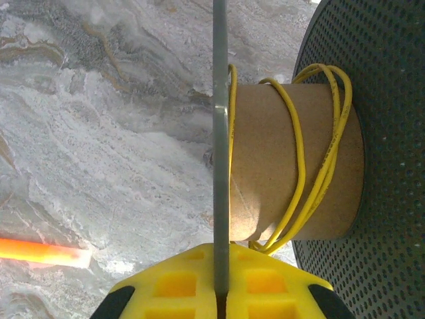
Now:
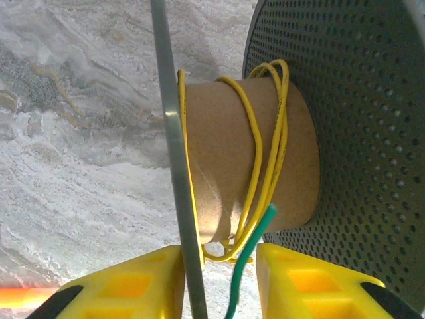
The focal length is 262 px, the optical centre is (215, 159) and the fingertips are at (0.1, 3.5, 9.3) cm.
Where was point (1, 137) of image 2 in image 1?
[43, 90]
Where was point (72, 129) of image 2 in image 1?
[114, 92]
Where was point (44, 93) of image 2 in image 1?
[92, 52]
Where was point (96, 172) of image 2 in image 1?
[131, 138]
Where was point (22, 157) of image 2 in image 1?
[60, 113]
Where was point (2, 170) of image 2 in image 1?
[39, 123]
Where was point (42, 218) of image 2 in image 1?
[72, 176]
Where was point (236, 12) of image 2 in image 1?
[286, 2]
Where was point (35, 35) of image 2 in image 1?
out of view
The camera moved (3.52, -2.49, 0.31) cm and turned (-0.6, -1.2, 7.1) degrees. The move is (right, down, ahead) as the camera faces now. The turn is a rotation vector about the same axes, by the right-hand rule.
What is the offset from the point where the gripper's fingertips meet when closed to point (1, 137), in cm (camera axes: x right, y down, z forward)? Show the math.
In image 1: (43, 90)
Lens distortion: small
With the camera's turn undone = (43, 90) rotated by (0.6, 1.2, -7.1) degrees = (43, 109)
Shift in x = 43 - 1 = 42 px
Pixels from centre = 43 - 215 = -172 px
Depth = (focal length * move right - pixels from centre * move ahead) / shift = (262 * 3.52 - (-172) * 0.31) / 42 = (922.24 - (-53.32)) / 42 = 975.56 / 42 = 23.2 cm
Right of the camera: about -19.3 cm
Down from the camera: about -2.0 cm
Offset = (right, down, depth) - fingertips = (-19.3, -2.0, 23.2) - (0.1, 3.5, 9.3) = (-19.4, -5.5, 13.9) cm
Would the fingertips close on that exact spot? no
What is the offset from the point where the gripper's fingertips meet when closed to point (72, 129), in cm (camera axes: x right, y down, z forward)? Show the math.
In image 1: (114, 92)
Lens distortion: small
With the camera's turn undone = (114, 92) rotated by (0.6, 1.2, -7.1) degrees = (112, 102)
Shift in x = 112 - 72 = 40 px
Pixels from centre = 112 - 215 = -103 px
Depth = (focal length * move right - pixels from centre * move ahead) / shift = (262 * 3.52 - (-103) * 0.31) / 40 = (922.24 - (-31.93)) / 40 = 954.17 / 40 = 23.9 cm
Right of the camera: about -13.2 cm
Down from the camera: about -2.8 cm
Offset = (right, down, depth) - fingertips = (-13.2, -2.8, 23.9) - (0.1, 3.5, 9.3) = (-13.3, -6.3, 14.6) cm
Would the fingertips close on that exact spot? no
